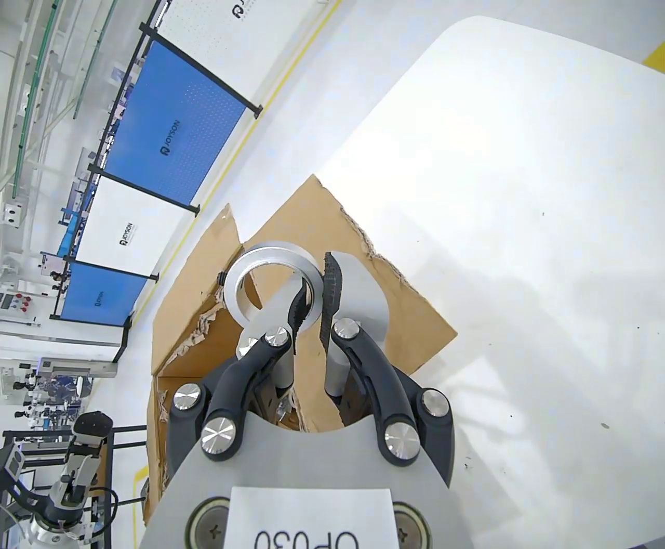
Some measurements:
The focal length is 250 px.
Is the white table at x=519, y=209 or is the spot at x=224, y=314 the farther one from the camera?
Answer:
The spot at x=224, y=314
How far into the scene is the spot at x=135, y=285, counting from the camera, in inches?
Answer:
143.3 inches
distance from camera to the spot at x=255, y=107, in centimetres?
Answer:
254.9 centimetres
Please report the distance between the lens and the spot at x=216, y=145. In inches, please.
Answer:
106.7 inches
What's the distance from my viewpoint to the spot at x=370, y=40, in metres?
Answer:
1.585 metres
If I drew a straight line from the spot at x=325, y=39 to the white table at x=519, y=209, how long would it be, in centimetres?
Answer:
258.3 centimetres
